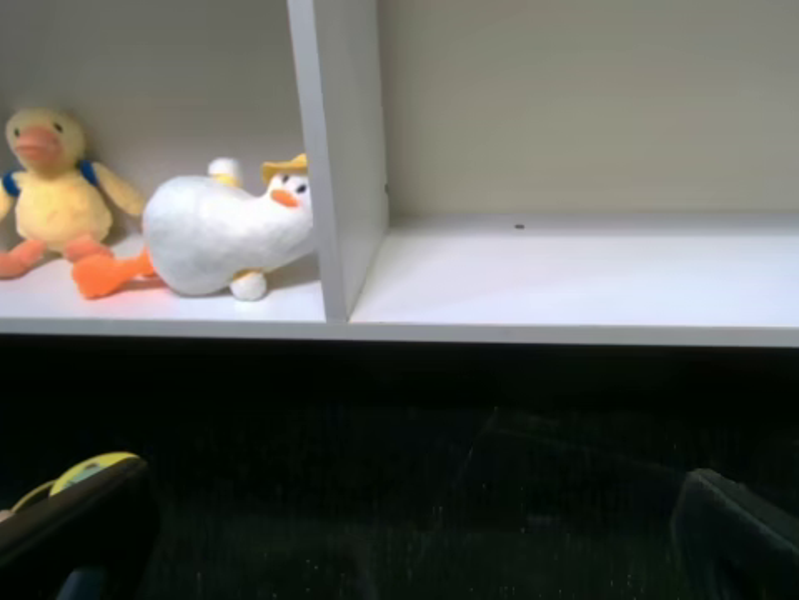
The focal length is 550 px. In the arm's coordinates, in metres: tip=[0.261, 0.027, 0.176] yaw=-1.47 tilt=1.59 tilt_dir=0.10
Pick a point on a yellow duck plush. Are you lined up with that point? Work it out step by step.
Yellow duck plush: pixel (45, 189)
Where the gripper would land if lowered vertically: below the image
Offset right in the image ≈ -0.278 m
Offset up in the image ≈ 0.311 m
Image right, in the arm's axes = (cos(yaw), sin(yaw)) = (cos(-1.47), sin(-1.47)) = (0.101, -0.995)
Image up, in the arm's axes = (-sin(yaw), cos(yaw)) = (0.995, 0.101)
Move = offset right * image right + offset up * image up = -0.278 * (0.101, -0.995) + 0.311 * (0.995, 0.101) = (0.281, 0.308) m
Target = tip + move = (0.261, 0.027) + (0.281, 0.308) = (0.542, 0.335) m
Length of the move = sqrt(0.281^2 + 0.308^2) = 0.417 m
Lined up (within 0.02 m)? 0.417 >= 0.02, so no
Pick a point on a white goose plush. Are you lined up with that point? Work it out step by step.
White goose plush: pixel (228, 232)
Where the gripper would land if lowered vertically: below the image
Offset right in the image ≈ -0.120 m
Offset up in the image ≈ 0.234 m
Image right, in the arm's axes = (cos(yaw), sin(yaw)) = (cos(-1.47), sin(-1.47)) = (0.101, -0.995)
Image up, in the arm's axes = (-sin(yaw), cos(yaw)) = (0.995, 0.101)
Move = offset right * image right + offset up * image up = -0.120 * (0.101, -0.995) + 0.234 * (0.995, 0.101) = (0.221, 0.143) m
Target = tip + move = (0.261, 0.027) + (0.221, 0.143) = (0.482, 0.170) m
Length of the move = sqrt(0.221^2 + 0.143^2) = 0.263 m
Lined up (within 0.02 m)? 0.263 >= 0.02, so no
